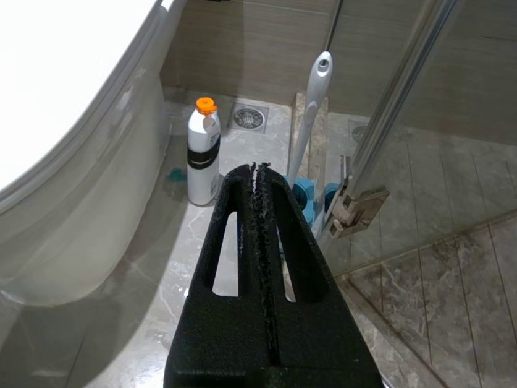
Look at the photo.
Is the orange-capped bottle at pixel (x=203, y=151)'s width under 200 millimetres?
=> yes
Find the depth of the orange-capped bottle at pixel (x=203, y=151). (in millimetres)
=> 736 millimetres
